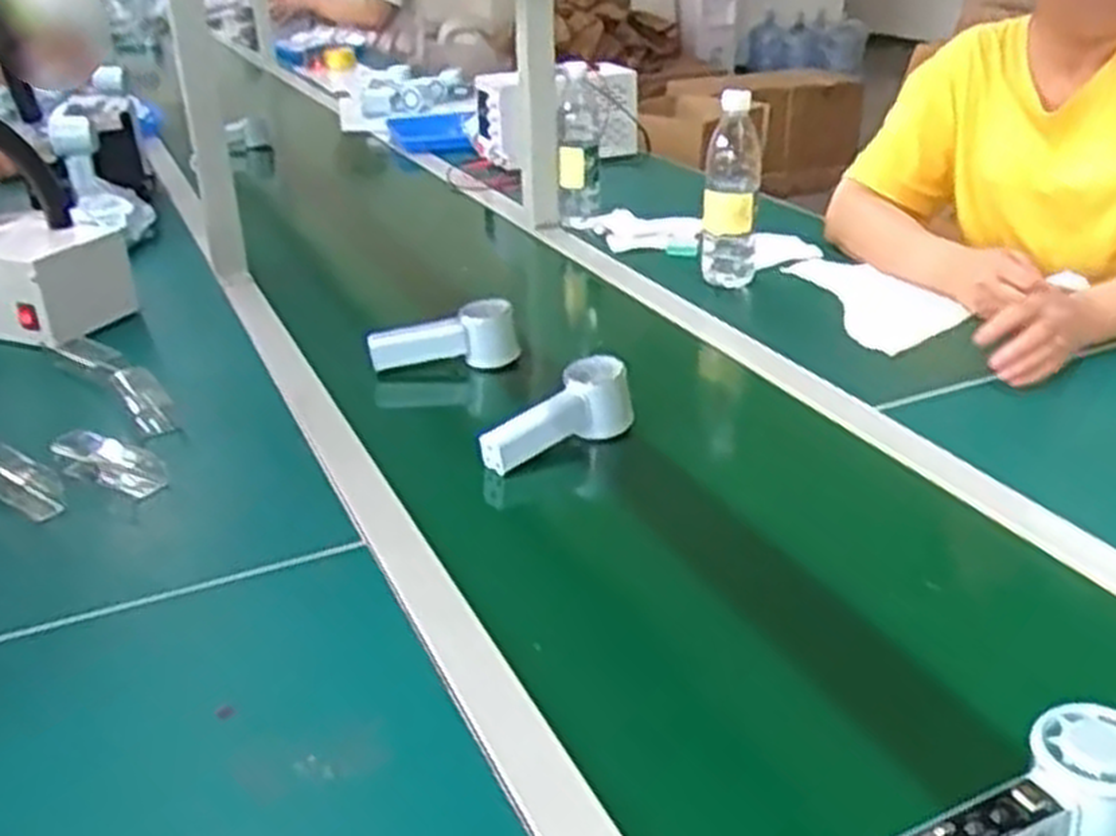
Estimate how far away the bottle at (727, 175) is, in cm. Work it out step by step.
Edge pixels: (737, 89), (725, 288)
Physical span ≈ 24.1 cm
Apparent span = √((737 − 725)² + (288 − 89)²) = 199 px
Focal length ≈ 1060 px
Distance from the camera = focal length × physical span ÷ apparent span = 1060 × 24.1 ÷ 199 = 128.4 cm
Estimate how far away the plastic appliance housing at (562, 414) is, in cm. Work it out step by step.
Edge pixels: (478, 440), (630, 389)
Physical span ≈ 14.2 cm
Apparent span = √((630 − 478)² + (440 − 389)²) = 160 px
Distance from the camera = focal length × physical span ÷ apparent span = 1060 × 14.2 ÷ 160 = 94.1 cm
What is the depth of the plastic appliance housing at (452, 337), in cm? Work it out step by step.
Edge pixels: (370, 358), (516, 329)
Physical span ≈ 15.6 cm
Apparent span = √((516 − 370)² + (358 − 329)²) = 149 px
Distance from the camera = focal length × physical span ÷ apparent span = 1060 × 15.6 ÷ 149 = 111.0 cm
